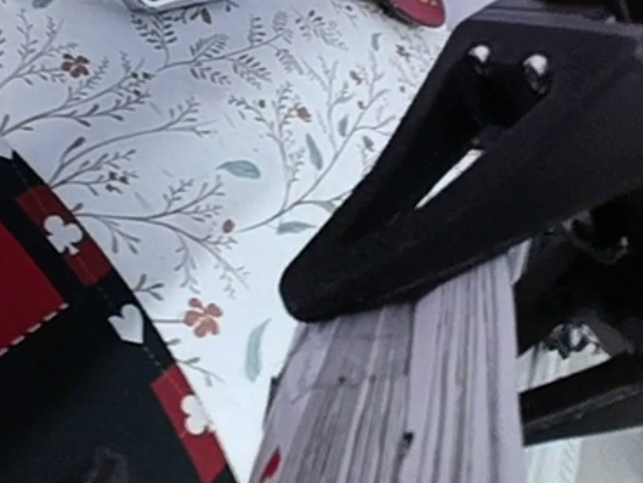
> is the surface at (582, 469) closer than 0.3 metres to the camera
No.
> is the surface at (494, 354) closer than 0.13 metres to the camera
Yes.
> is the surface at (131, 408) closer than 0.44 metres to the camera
Yes.
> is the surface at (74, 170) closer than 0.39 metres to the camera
Yes.
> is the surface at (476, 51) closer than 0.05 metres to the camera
No.
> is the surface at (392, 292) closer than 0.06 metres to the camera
No.
